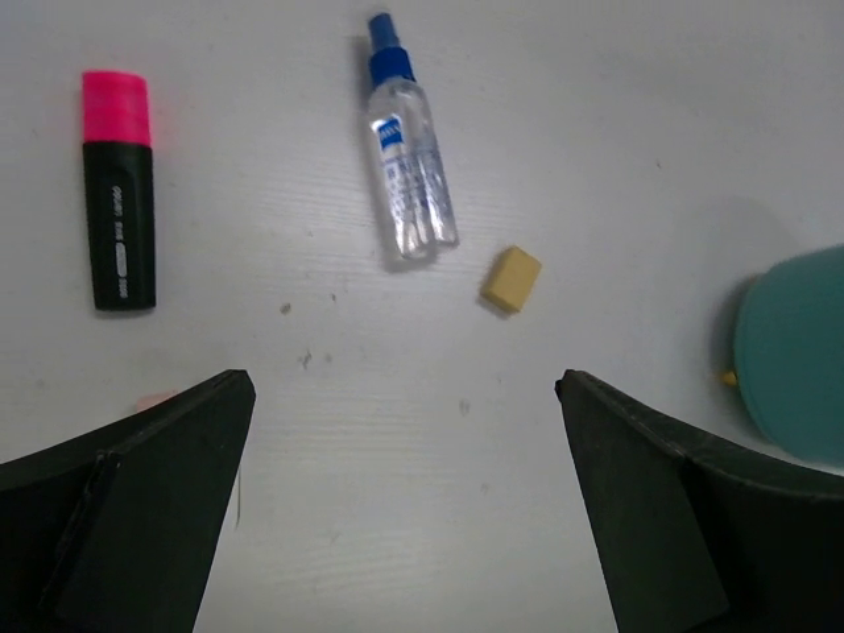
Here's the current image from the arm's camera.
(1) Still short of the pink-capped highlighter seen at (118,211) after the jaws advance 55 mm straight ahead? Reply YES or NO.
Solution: YES
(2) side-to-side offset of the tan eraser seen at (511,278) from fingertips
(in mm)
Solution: 54 mm right
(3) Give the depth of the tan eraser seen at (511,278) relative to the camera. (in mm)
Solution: 290 mm
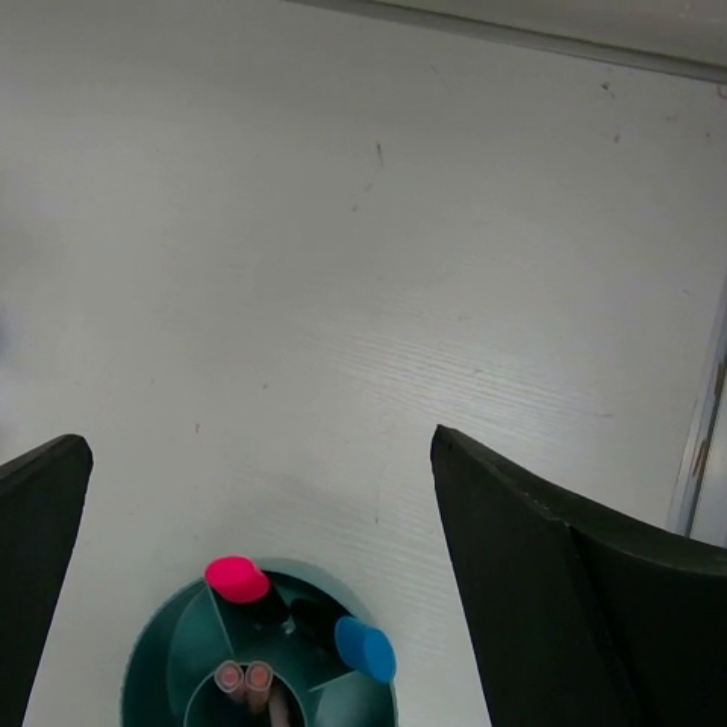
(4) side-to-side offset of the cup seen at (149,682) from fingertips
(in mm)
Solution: 73 mm left
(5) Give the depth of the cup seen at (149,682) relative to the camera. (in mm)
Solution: 355 mm
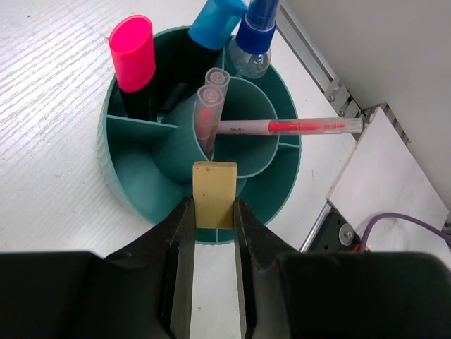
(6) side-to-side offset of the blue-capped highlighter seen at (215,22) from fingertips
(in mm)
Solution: 1 mm left
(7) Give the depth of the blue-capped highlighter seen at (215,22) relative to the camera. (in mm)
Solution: 169 mm
